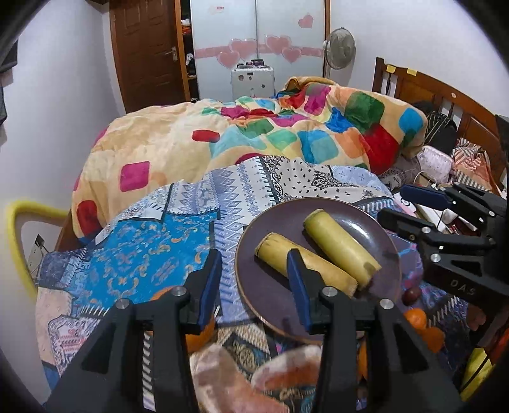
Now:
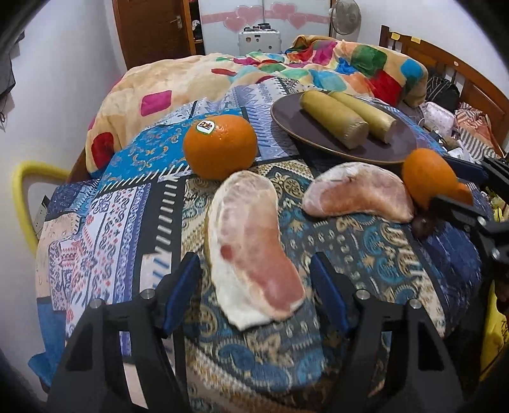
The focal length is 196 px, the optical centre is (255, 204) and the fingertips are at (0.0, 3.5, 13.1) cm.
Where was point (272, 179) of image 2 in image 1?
[229, 348]
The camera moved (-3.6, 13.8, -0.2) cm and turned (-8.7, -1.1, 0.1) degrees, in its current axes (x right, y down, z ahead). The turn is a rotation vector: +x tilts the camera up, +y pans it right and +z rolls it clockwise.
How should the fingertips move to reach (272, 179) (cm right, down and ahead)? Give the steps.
Same point in image 1: (229, 348)
Lens distortion: too large to triangulate
Depth by eye: about 17.3 cm
Right of the camera = (x - centre x) * depth / focal length = (272 - 255) * 17.3 / 196 = 1.5 cm
Down from the camera = (y - centre y) * depth / focal length = (179 - 204) * 17.3 / 196 = -2.2 cm
From the fingertips = (right, down, depth) - fingertips = (1.5, -2.2, 17.3) - (0.0, 3.5, 13.1) = (1.5, -5.7, 4.2) cm
Between the fingers? no
